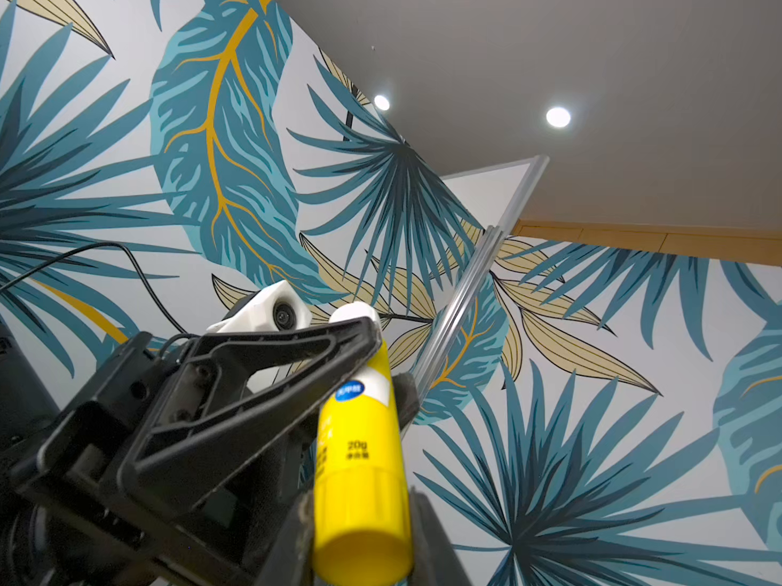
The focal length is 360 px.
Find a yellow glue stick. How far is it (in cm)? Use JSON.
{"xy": [362, 501], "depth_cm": 8.0}
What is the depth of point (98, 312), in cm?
49.7
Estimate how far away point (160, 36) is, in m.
0.460
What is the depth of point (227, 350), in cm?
14.1
